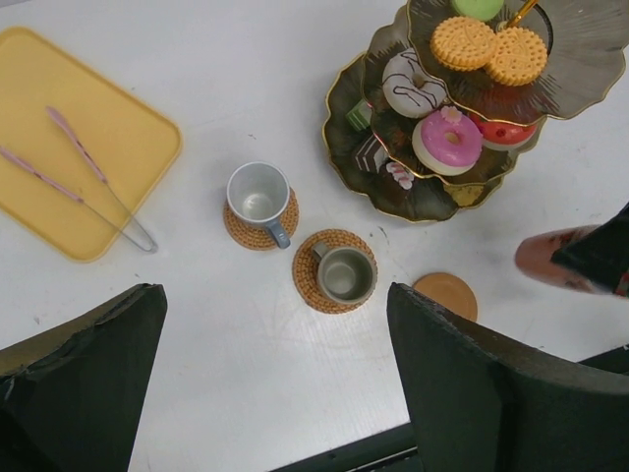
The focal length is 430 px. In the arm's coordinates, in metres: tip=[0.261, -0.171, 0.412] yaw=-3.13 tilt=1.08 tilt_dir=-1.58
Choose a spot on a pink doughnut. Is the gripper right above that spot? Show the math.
Pink doughnut: pixel (447, 140)
Spot straight below the gripper: (266, 320)
Error right in the picture ~ 0.176 m
Error up in the picture ~ 0.170 m
Picture right, in the arm's axes = (cos(yaw), sin(yaw)) = (cos(-3.13), sin(-3.13)) = (-1.000, -0.012)
Picture up, in the arm's axes = (-sin(yaw), cos(yaw)) = (0.012, -1.000)
Move = error right * picture right + error up * picture up = 0.176 * (-1.000, -0.012) + 0.170 * (0.012, -1.000) = (-0.174, -0.172) m
Target = tip + move = (0.261, -0.171) + (-0.174, -0.172) = (0.087, -0.343) m
Length of the move = sqrt((-0.174)**2 + (-0.172)**2) = 0.245 m
Lined up (within 0.02 m)? 0.245 >= 0.02, so no
